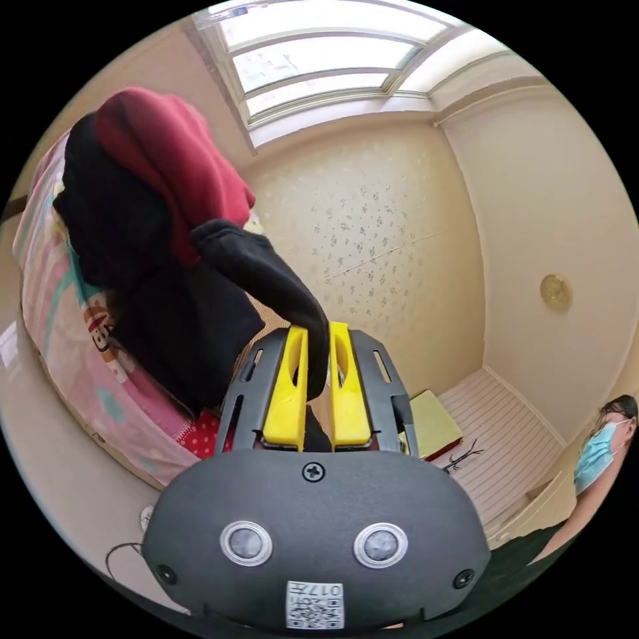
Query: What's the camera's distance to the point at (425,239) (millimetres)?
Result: 2273 mm
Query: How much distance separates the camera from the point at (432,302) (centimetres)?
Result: 266.6 cm
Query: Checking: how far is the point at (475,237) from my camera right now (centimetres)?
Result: 228.5 cm
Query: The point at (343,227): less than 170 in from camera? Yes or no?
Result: yes
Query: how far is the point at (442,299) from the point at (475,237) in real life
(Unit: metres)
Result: 1.248 m
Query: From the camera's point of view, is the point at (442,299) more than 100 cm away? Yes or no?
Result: yes
